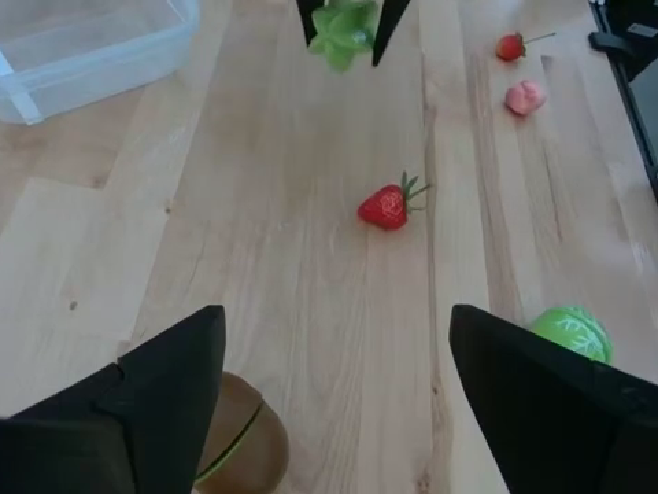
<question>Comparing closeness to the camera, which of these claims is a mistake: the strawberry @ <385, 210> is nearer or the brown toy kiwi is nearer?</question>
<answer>the strawberry is nearer</answer>
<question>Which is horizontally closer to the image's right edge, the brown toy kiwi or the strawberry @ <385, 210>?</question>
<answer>the strawberry</answer>
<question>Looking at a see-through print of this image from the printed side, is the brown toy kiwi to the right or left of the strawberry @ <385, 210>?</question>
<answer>left</answer>
